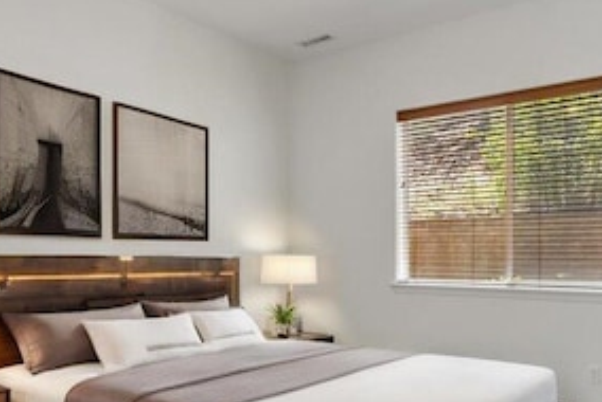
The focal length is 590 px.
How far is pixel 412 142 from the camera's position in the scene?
16.7 feet

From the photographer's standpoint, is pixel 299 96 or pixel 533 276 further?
pixel 299 96

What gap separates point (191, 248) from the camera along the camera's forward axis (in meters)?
4.72

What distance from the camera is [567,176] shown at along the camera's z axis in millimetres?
4308

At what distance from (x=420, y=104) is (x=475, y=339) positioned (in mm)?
1963

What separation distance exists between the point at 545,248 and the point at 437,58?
5.74 ft

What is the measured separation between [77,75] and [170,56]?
0.88m

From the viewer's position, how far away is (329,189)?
18.0 ft

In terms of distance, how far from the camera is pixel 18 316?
3310mm

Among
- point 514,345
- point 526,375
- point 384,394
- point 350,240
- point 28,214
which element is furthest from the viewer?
point 350,240

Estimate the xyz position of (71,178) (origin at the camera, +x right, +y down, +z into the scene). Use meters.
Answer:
(-1.49, -0.13, 3.85)

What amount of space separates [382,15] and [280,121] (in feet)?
4.73

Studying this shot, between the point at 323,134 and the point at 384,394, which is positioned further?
the point at 323,134

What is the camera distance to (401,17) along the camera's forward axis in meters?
4.83

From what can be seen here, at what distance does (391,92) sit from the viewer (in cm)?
520

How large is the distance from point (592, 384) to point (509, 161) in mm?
1716

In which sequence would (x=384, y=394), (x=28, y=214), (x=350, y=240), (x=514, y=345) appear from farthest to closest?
(x=350, y=240), (x=514, y=345), (x=28, y=214), (x=384, y=394)

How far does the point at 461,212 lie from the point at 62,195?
2978 mm

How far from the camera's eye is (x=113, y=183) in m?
4.13

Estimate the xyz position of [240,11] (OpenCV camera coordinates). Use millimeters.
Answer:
(-464, -1415, 4714)

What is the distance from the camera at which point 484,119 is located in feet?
15.5

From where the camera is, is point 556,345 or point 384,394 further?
point 556,345

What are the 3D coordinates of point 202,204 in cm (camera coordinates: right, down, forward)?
(-80, 5, 481)
